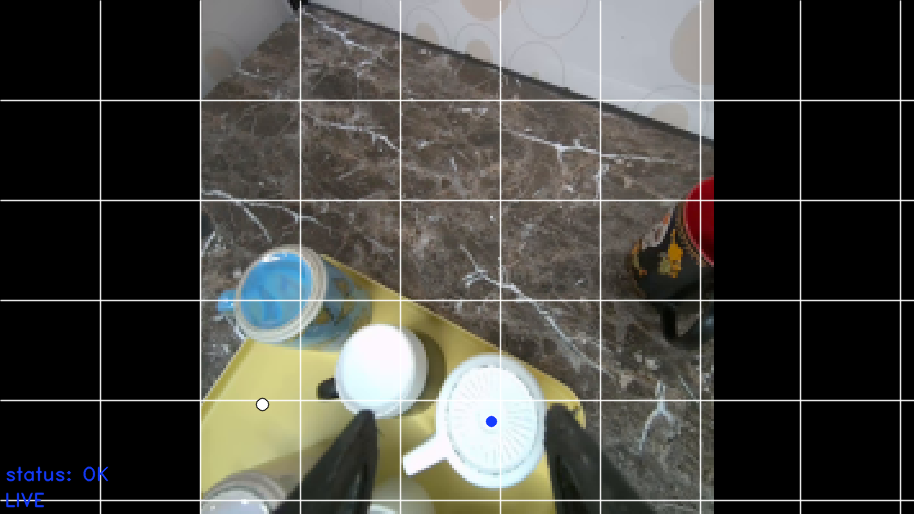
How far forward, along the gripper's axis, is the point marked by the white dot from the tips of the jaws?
Looking down the gripper's axis, the fingertips are behind the point marked by the white dot by 163 millimetres.
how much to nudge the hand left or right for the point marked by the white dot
Seen from the wrist camera, the point marked by the white dot is offset from the fingertips by 223 millimetres to the left.
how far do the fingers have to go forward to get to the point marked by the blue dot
The axial distance from the jaws to the point marked by the blue dot is 88 millimetres.
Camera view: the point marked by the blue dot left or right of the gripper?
For alignment with the point marked by the blue dot, the direction of travel is right.
